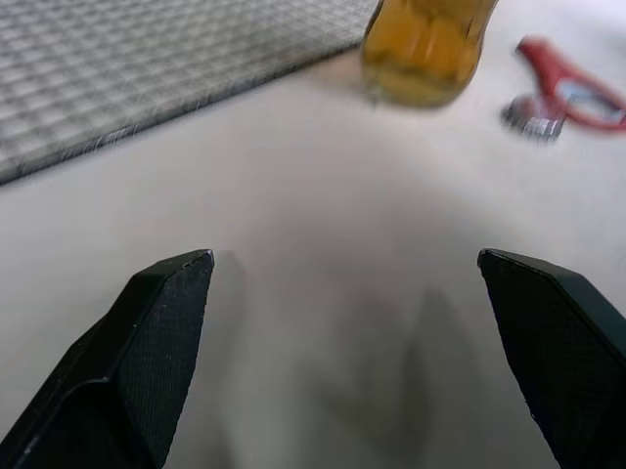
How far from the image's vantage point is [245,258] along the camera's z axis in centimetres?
11.2

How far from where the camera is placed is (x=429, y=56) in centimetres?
17.1

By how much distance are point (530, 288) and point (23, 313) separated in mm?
114

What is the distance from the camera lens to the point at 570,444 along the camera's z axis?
0.213 feet

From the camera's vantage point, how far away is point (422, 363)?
9.8 cm

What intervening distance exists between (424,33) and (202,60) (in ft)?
0.329

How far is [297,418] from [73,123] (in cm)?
12.7

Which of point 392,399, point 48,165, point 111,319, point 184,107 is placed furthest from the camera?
point 184,107

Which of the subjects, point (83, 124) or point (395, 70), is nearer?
point (83, 124)

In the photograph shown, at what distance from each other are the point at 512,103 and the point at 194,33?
0.537ft

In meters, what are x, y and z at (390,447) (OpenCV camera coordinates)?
(0.017, 0.048, 0.085)

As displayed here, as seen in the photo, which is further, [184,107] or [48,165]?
[184,107]

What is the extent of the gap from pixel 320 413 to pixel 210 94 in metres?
0.133

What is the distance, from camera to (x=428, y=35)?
167 millimetres

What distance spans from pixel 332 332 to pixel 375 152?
80 mm

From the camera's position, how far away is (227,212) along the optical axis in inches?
4.80

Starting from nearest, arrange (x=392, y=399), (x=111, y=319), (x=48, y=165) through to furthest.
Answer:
(x=111, y=319) → (x=392, y=399) → (x=48, y=165)

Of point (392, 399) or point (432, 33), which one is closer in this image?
point (392, 399)

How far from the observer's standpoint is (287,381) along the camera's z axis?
0.092m

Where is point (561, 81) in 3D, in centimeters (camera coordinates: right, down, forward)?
(14.3, -8.7, 22.0)

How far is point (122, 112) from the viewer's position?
0.147m

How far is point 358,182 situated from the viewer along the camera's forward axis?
0.461 feet

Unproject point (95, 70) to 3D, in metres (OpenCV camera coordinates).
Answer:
(-0.092, -0.069, 0.163)
